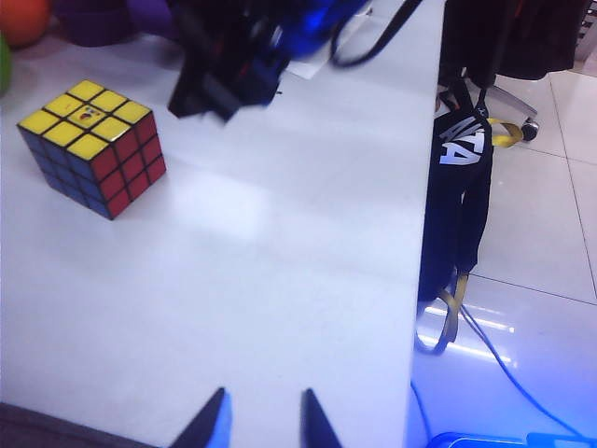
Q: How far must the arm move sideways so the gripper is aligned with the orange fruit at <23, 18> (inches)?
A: Left by 9 in.
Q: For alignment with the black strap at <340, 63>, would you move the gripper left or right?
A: Right.
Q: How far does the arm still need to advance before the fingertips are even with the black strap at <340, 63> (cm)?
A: 40 cm.
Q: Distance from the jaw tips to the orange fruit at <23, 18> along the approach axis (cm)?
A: 33 cm.
